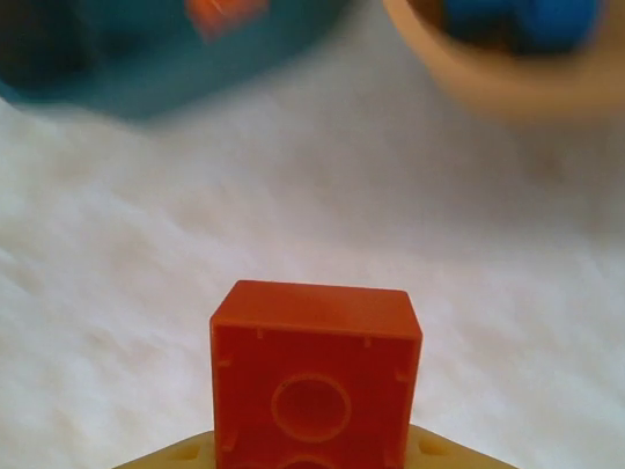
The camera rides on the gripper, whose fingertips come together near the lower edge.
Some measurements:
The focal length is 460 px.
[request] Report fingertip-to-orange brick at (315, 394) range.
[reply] 0.039 m
